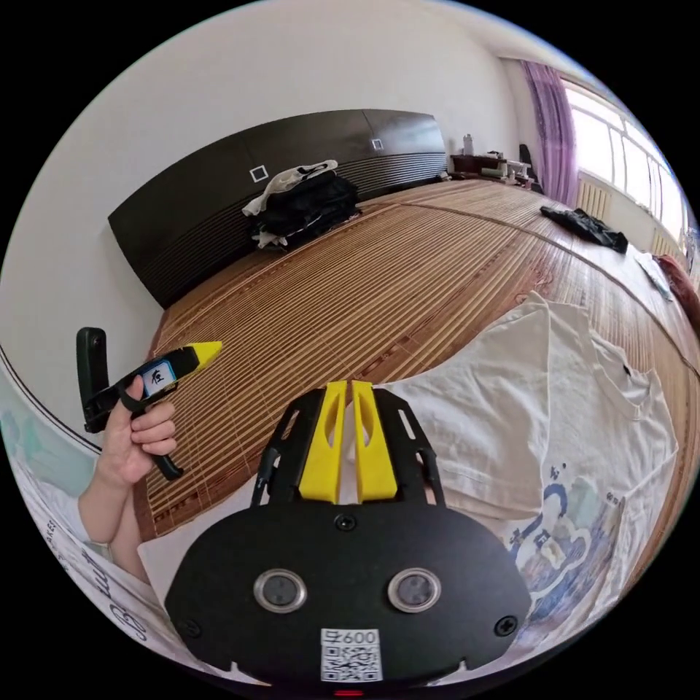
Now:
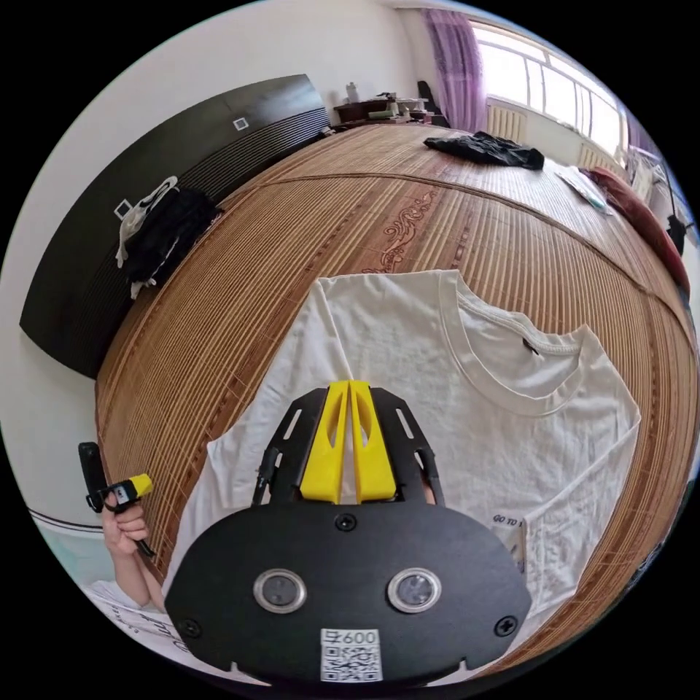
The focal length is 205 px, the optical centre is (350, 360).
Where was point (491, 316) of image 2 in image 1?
[606, 345]
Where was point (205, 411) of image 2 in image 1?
[356, 358]
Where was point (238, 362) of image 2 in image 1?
[408, 324]
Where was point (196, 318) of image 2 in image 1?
[346, 281]
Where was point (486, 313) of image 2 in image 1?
[604, 343]
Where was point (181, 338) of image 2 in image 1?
[324, 293]
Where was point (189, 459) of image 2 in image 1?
hidden
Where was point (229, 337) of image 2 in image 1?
[394, 304]
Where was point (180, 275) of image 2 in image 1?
[318, 246]
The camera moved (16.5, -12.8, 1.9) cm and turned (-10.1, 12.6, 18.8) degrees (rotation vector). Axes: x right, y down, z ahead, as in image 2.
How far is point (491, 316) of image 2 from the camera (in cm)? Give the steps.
Match in image 1: (606, 345)
Lens distortion: too large to triangulate
Depth ≈ 20.3 cm
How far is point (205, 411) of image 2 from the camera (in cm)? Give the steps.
Match in image 1: (356, 358)
Lens distortion: too large to triangulate
Depth ≈ 27.3 cm
